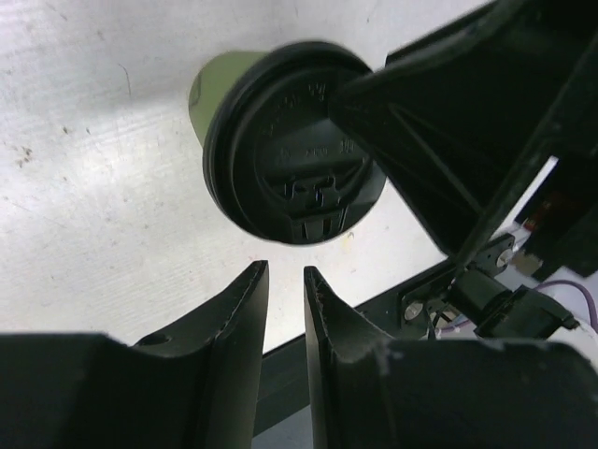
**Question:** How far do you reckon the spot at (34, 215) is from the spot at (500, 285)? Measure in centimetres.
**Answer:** 47.3 cm

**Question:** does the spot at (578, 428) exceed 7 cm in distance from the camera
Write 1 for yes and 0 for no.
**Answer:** 0

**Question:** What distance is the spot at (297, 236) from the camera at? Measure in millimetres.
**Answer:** 168 mm

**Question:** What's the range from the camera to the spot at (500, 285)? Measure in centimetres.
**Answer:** 44.6 cm

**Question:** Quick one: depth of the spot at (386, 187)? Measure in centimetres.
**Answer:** 35.4 cm

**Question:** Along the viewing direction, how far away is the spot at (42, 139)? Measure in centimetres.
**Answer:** 20.8 cm

